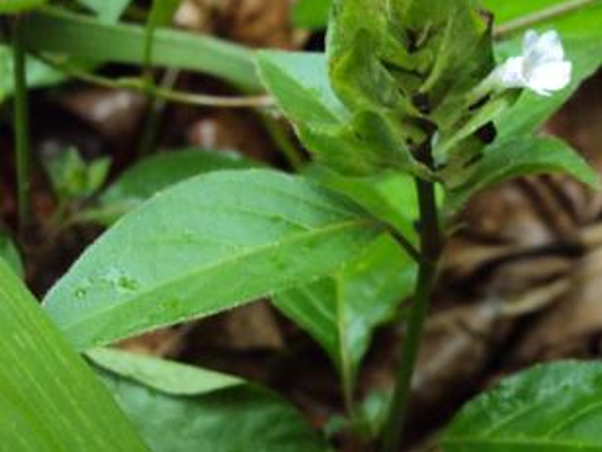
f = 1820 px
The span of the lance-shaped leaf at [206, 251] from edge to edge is 2.5 cm.
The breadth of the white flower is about 1.2 cm.
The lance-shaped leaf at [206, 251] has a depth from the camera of 34.3 cm.
